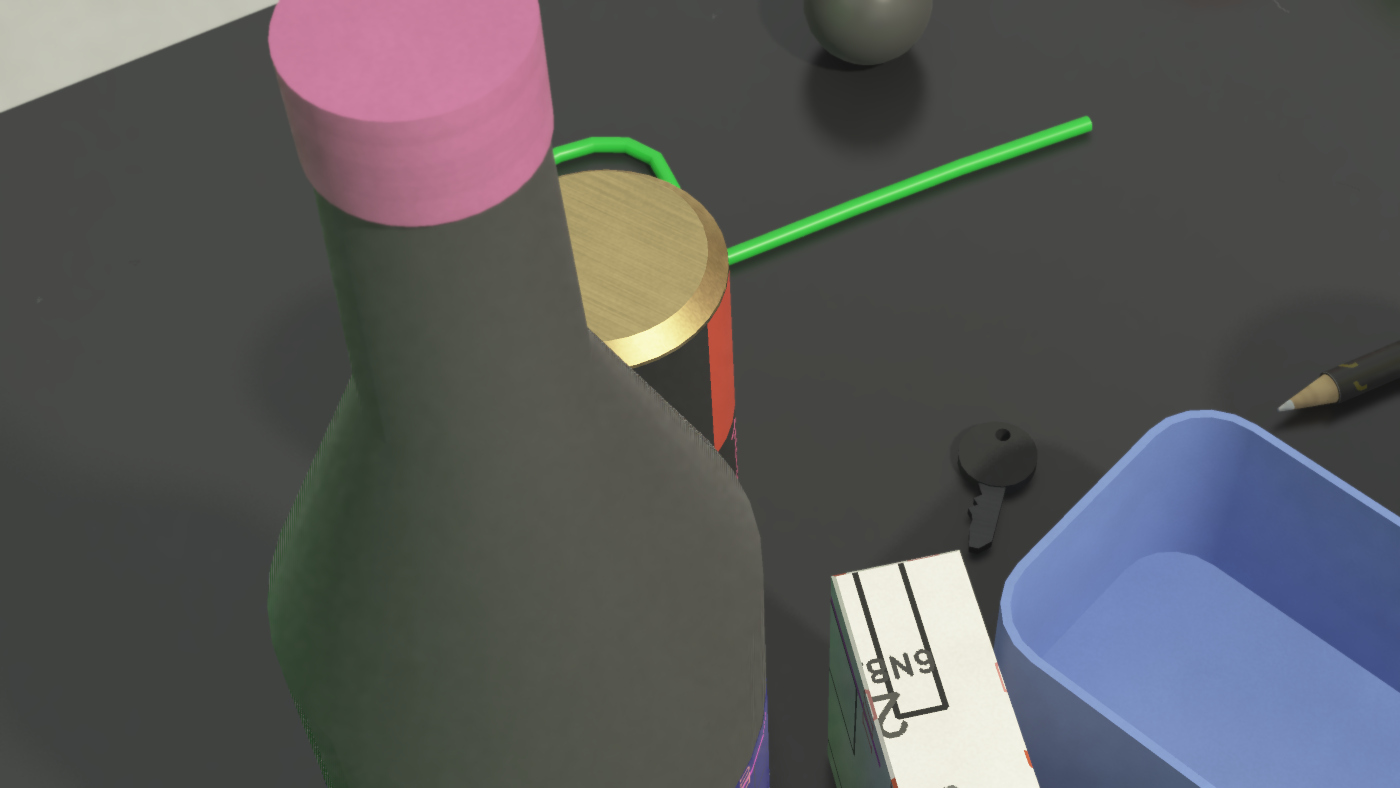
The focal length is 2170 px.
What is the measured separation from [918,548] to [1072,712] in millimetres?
96

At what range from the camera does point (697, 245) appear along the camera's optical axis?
437mm

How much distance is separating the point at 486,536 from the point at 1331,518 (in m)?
0.27

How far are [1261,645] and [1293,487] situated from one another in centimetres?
5.0

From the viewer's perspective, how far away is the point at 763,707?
0.35 metres

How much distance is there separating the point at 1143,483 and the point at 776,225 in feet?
0.50

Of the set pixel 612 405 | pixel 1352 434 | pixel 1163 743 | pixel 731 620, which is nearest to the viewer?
pixel 612 405

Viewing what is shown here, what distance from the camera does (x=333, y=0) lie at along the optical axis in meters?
0.24

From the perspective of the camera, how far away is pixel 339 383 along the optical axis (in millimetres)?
588

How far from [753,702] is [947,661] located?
0.10 meters

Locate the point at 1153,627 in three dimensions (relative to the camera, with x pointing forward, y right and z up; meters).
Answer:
(0.530, 0.111, -0.057)

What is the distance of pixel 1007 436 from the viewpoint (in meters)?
0.57

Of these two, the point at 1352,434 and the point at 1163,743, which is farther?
the point at 1352,434

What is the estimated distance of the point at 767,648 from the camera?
1.754ft

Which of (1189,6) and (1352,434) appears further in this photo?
(1189,6)

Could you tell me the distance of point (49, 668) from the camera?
1.768 ft

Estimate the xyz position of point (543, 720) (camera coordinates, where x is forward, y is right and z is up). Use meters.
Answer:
(0.303, -0.022, -0.046)

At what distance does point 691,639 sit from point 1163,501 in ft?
0.79

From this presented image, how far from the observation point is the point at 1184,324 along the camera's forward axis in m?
0.59

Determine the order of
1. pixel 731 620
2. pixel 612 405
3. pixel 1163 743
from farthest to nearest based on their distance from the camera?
pixel 1163 743, pixel 731 620, pixel 612 405

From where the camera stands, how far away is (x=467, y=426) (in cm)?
27.4

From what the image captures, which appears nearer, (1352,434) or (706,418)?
(706,418)

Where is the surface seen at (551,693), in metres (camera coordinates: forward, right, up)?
(0.301, -0.021, -0.042)
